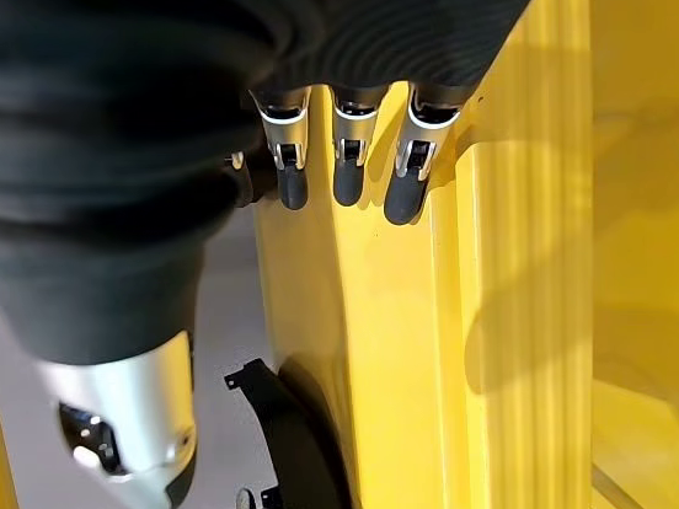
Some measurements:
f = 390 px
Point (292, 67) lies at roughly 0.071m from the camera.
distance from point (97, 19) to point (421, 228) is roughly 0.117m
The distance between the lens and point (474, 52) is 0.075m.
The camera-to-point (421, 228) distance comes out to 0.142m.
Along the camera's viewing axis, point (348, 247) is 0.205m out.
